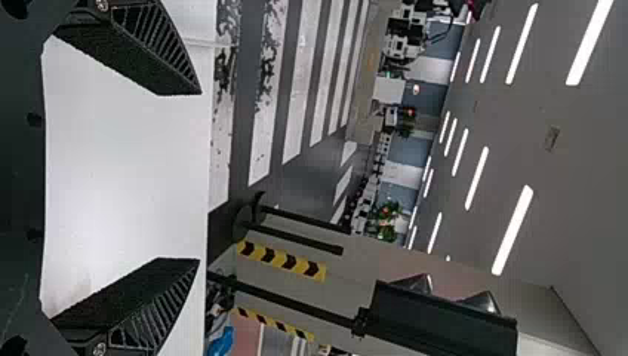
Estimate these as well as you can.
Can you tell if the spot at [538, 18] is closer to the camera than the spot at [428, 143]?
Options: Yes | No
Yes
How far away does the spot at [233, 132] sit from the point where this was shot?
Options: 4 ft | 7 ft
7 ft
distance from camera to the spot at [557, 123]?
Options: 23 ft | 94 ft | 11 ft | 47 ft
11 ft
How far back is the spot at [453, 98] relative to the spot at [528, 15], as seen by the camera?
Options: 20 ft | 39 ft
20 ft
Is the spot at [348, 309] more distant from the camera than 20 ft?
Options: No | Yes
No
